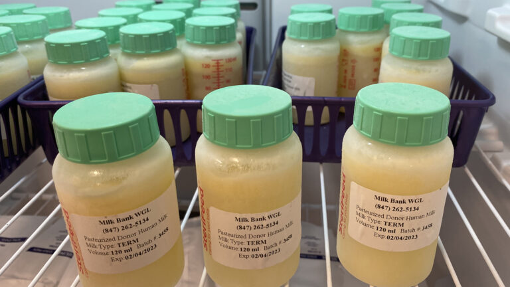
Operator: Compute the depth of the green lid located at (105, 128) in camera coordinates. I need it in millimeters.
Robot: 288 millimeters
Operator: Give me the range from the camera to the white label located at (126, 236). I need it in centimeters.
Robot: 30.7 centimeters
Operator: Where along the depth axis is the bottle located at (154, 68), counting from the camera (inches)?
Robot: 16.0 inches
